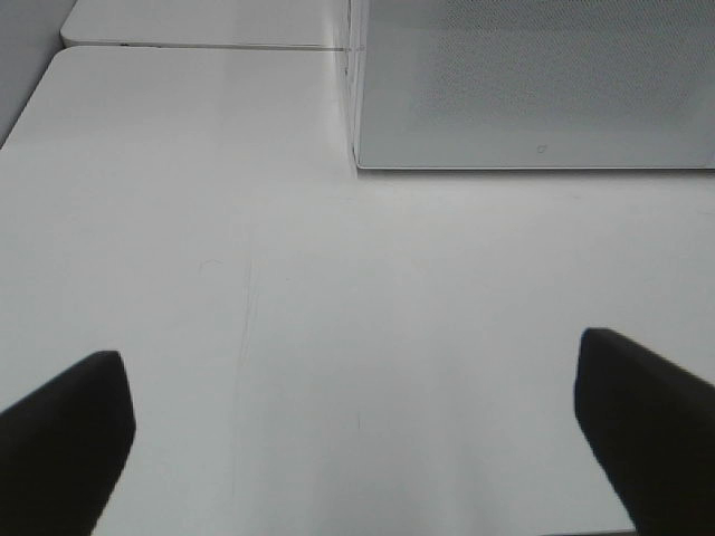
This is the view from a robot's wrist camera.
Is pixel (596, 498) in excess of 60 centimetres from the lens?
no
Work out how far pixel (591, 513) is from the camera's viewpoint. Answer in centimetres. Reply in plain English.
Pixel (591, 513) has a depth from the camera of 35 centimetres.
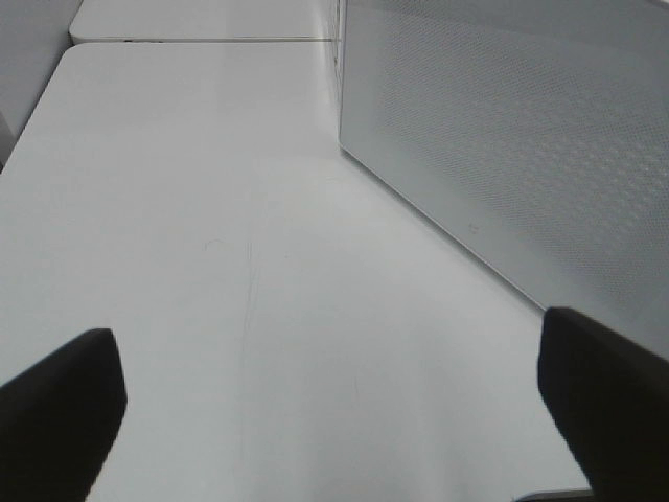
Is pixel (640, 70) in excess of 20 centimetres from the lens?
yes
Work out how far pixel (187, 191) is from the camera's viewpoint. Answer in centimetres. Reply in plain English.
Pixel (187, 191) has a depth from the camera of 51 centimetres.
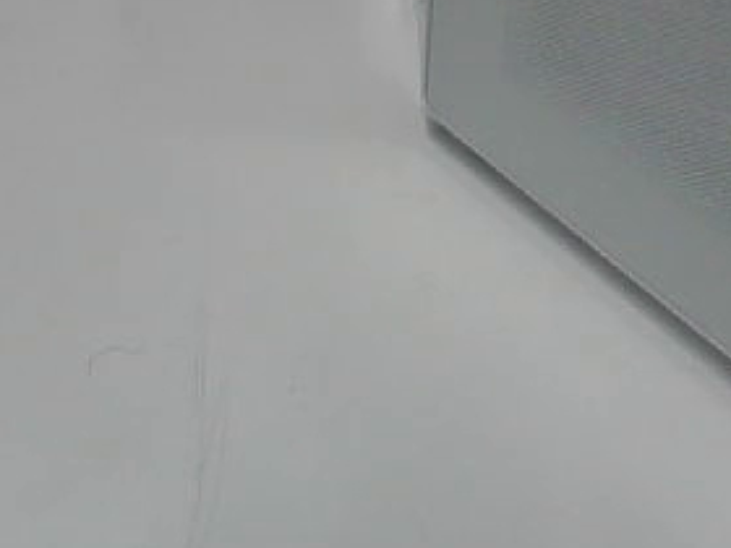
Is pixel (356, 53) in excess of 100 centimetres from the lens?
no
Work out how far pixel (729, 497) is from the camera's viewpoint. Answer in centimetres. Reply in plain English.
Pixel (729, 497) has a depth from the camera of 42 centimetres.
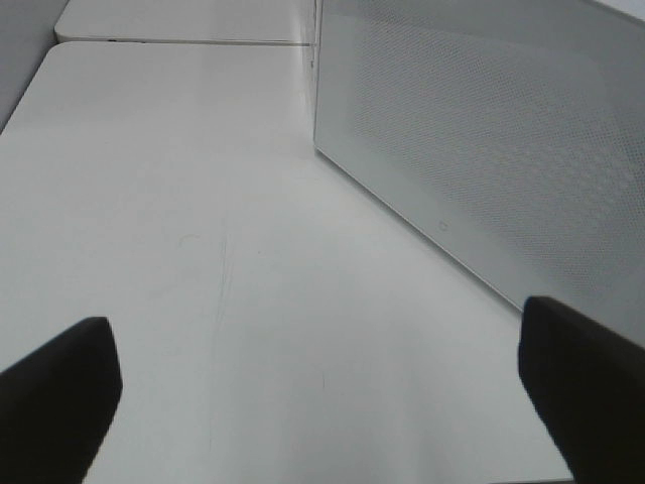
Is pixel (177, 397) in excess of 60 centimetres from the lens?
no
Work out how far pixel (254, 461) is from the camera's viewpoint. Answer in centimetres. Reply in plain English.
Pixel (254, 461) has a depth from the camera of 34 centimetres.
